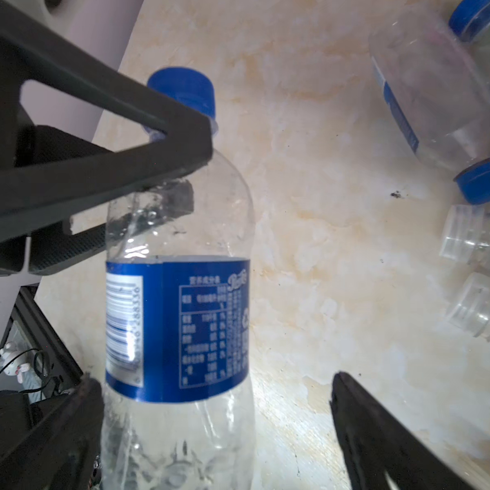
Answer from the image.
[request] If the bottle seen at column 449, row 111 were slid right in the camera's view with the gripper held still, would the two get closer? Answer in JSON.
[reply] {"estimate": "no"}
[request] Would you need to add to the bottle seen at column 449, row 111's x-coordinate to reach the centre's x? Answer in JSON.
[reply] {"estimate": "no"}
